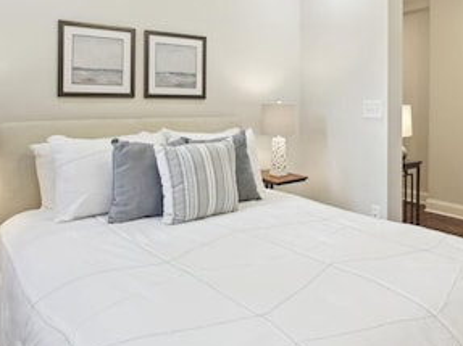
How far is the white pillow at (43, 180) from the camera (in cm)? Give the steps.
Edges: (40, 143), (51, 209)
Actual size ≈ 36.7 cm
Apparent size = √((51 − 40)² + (209 − 143)²) = 67 px
Focal length ≈ 420 px
Distance = focal length × actual size ÷ apparent size = 420 × 36.7 ÷ 67 = 230.1 cm
